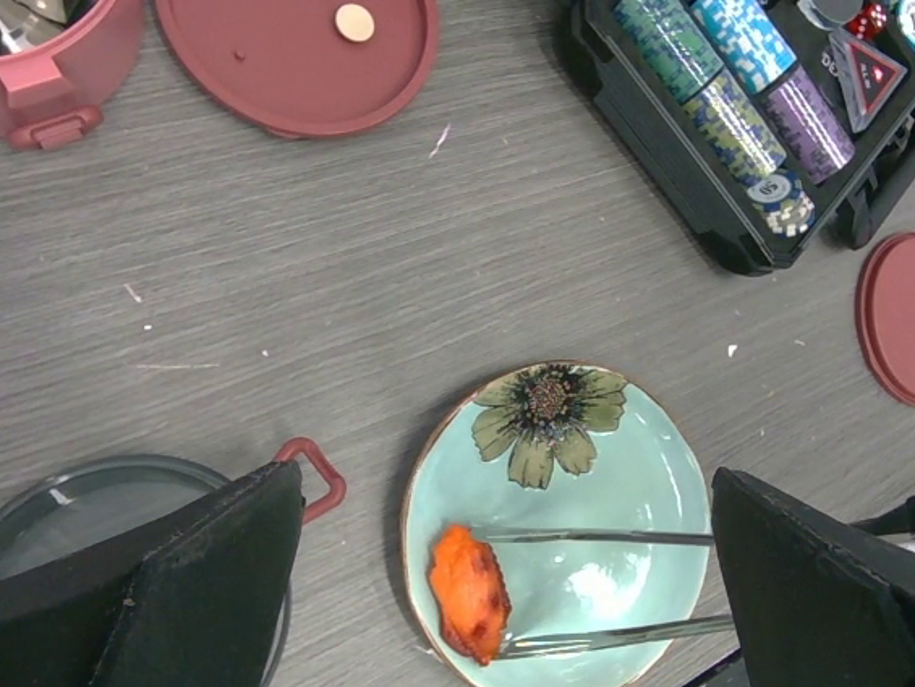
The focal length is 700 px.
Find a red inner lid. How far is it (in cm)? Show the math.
Position in the image: (313, 85)
Edges: (187, 68), (431, 68)
Span in pixels = 431 − 187 = 244 px
True span ≈ 12.6 cm
Distance from the camera = focal length × true span ÷ span in pixels = 700 × 12.6 ÷ 244 = 36.1 cm
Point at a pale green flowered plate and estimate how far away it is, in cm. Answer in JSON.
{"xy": [570, 433], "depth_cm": 42.2}
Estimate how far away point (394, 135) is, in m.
0.398
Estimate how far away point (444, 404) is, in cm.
40.1
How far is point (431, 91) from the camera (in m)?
0.409
